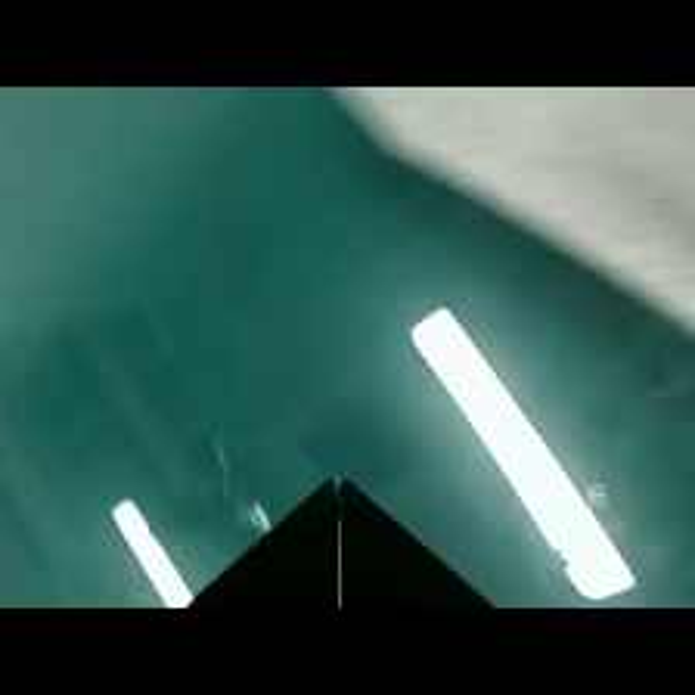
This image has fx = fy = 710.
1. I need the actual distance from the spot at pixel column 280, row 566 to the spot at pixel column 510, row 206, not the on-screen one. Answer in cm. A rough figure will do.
28 cm
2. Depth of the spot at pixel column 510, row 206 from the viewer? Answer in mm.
Looks like 366 mm.
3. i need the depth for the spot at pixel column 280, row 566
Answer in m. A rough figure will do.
It's 0.14 m away.
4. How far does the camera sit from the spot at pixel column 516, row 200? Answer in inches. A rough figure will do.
That's 14 in.
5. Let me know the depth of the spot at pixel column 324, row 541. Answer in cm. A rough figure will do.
Depth: 16 cm.
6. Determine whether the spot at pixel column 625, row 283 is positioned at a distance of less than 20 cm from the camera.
No.
